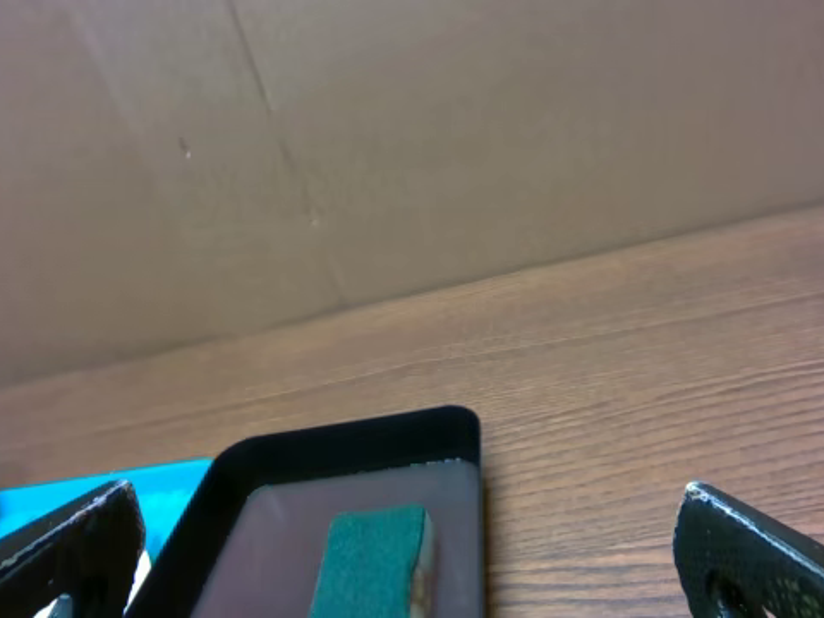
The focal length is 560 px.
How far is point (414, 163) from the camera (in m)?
0.577
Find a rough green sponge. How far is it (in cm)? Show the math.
Location: (373, 584)
Edges: (323, 561), (431, 561)
Apparent span = 431 - 323 = 108 px
Actual span: about 5.6 cm
Depth = focal length * actual span / apparent span = 560 * 5.6 / 108 = 29.0 cm
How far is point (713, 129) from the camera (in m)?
0.538
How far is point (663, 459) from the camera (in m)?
0.325
